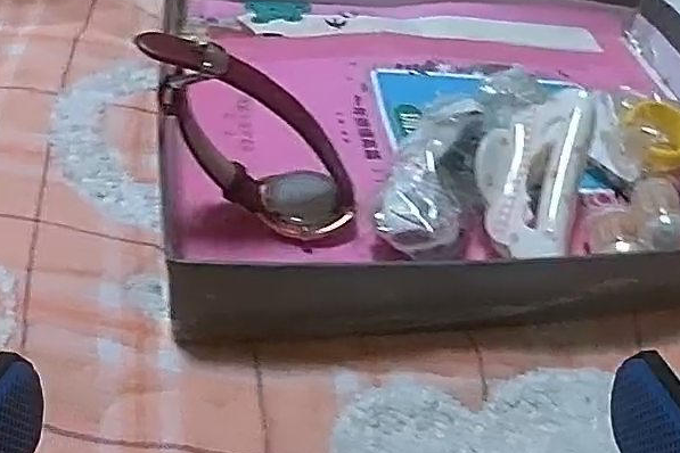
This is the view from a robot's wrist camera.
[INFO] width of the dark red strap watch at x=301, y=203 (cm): 4.1
